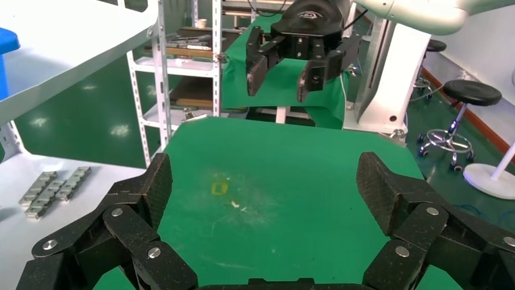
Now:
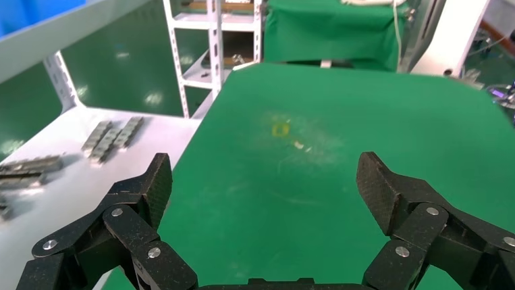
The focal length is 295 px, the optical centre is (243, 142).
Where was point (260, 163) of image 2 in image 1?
[196, 223]
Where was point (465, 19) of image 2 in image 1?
[404, 72]
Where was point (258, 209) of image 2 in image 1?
hidden
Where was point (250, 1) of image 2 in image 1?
[210, 48]
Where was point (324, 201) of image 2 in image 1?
[252, 264]
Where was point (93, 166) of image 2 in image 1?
[30, 221]
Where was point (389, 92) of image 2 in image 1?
[325, 149]
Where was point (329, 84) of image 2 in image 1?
[274, 140]
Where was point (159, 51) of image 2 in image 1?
[124, 86]
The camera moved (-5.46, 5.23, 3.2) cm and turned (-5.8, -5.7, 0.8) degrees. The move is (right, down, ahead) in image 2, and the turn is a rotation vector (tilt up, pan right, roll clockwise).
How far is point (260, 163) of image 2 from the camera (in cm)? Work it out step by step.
Same point in image 1: (196, 223)
Lens distortion: small
Corrected for the turn = (196, 223) rotated by (5.8, 5.7, -0.8) degrees = (227, 191)
Parallax in x = 227 − 260 = -33 px
Pixels from centre = 227 − 243 = -16 px
Depth = (focal length × move right − pixels from centre × move ahead) ÷ parallax = (295 × (-5.46) − (-16) × 3.2) ÷ (-33) = (-1610.7 − (-51.2)) ÷ (-33) = -1559.5 ÷ (-33) = 47.3 cm
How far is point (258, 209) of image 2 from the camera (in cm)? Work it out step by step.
Same point in image 1: hidden, so can't triangulate
Estimated depth ≈ 40.5 cm
